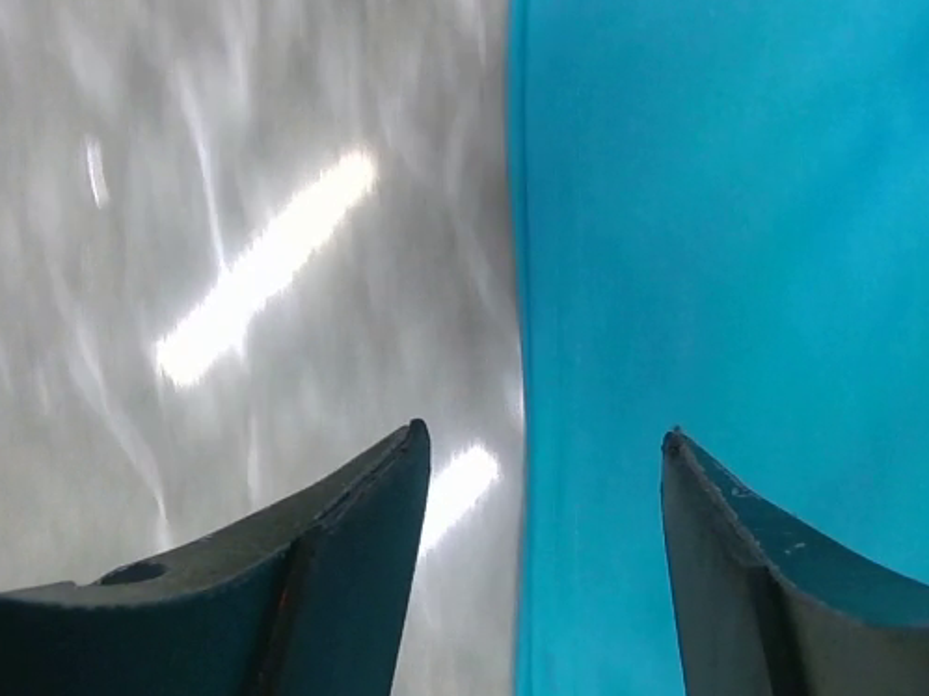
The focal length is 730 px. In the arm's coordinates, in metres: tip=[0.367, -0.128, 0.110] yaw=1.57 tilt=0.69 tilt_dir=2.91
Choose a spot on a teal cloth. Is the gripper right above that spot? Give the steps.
Teal cloth: pixel (842, 159)
Where the gripper would land: (504, 351)
Offset right in the image ≈ 0.115 m
Offset up in the image ≈ 0.065 m
Image right, in the arm's axes = (cos(yaw), sin(yaw)) = (cos(1.57), sin(1.57)) = (0.001, 1.000)
Image up, in the arm's axes = (-sin(yaw), cos(yaw)) = (-1.000, 0.001)
Move = offset right × image right + offset up × image up = 0.115 × (0.001, 1.000) + 0.065 × (-1.000, 0.001) = (-0.065, 0.115) m
New position = tip + move = (0.367, -0.128) + (-0.065, 0.115) = (0.302, -0.013) m
Length of the move = √((-0.065)² + 0.115²) = 0.132 m
Lined up (within 0.02 m)? 0.132 ≥ 0.02, so no
